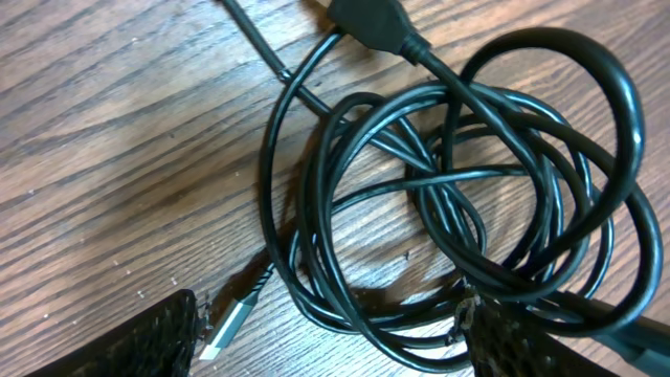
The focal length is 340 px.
Aligning the TCP with the thick black plug at <373, 21> requires a shift to the right.
Lining up the fingers on the silver-tipped plug at <226, 334> means moving them 4.2cm to the left and 3.8cm down.
Aligning the fingers with the thick black plug at <373, 21>, as seen in the wrist camera, takes a vertical move of 7.3cm up.
To be level with the thick black plug at <373, 21>, the gripper must still advance 4.9cm.
The axial distance from the jaws to the silver-tipped plug at <226, 334> is 2.4cm.
